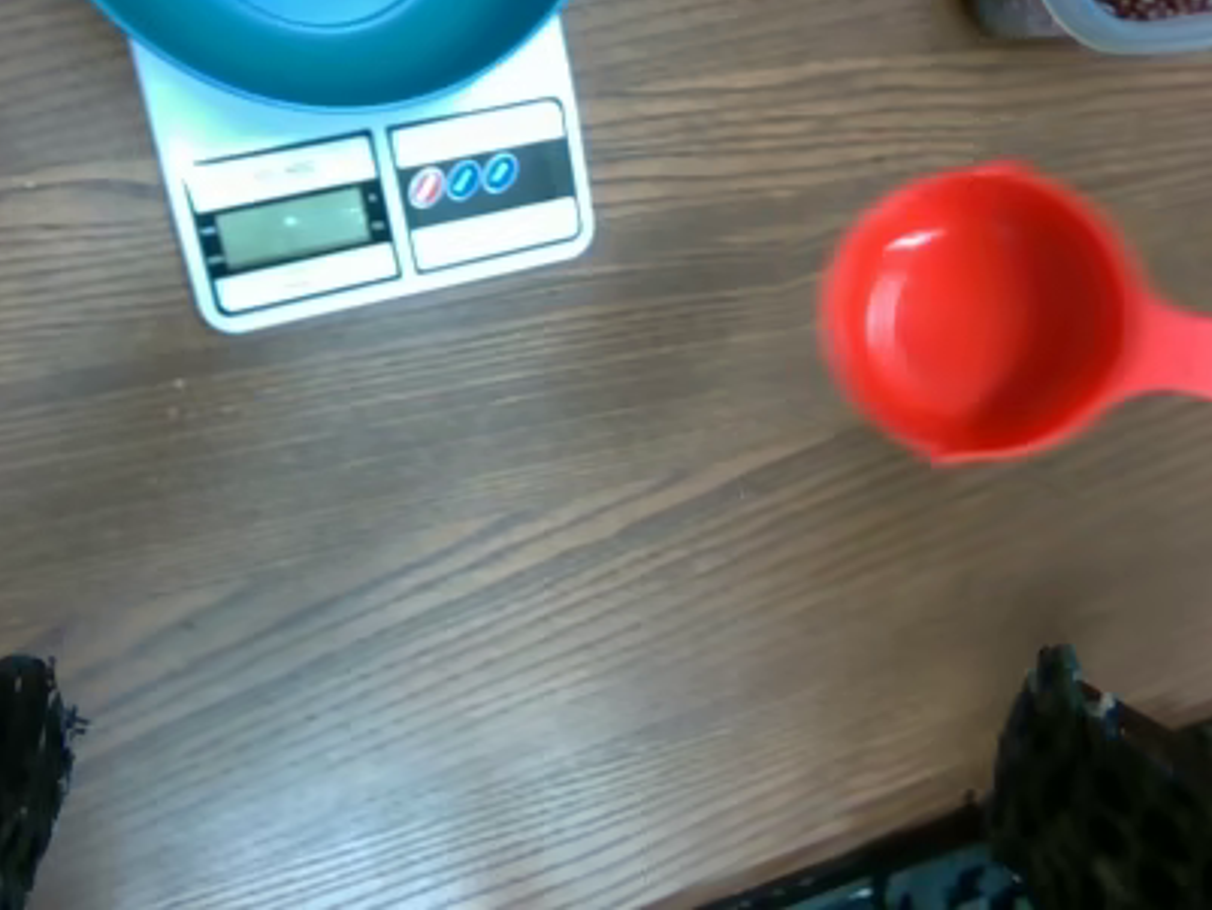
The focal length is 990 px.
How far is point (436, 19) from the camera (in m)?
0.34
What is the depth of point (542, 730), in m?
0.42
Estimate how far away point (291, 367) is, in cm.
37.8
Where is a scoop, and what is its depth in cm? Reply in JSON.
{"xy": [998, 325], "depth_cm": 22.1}
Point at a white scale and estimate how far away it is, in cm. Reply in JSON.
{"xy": [346, 210], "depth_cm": 35.9}
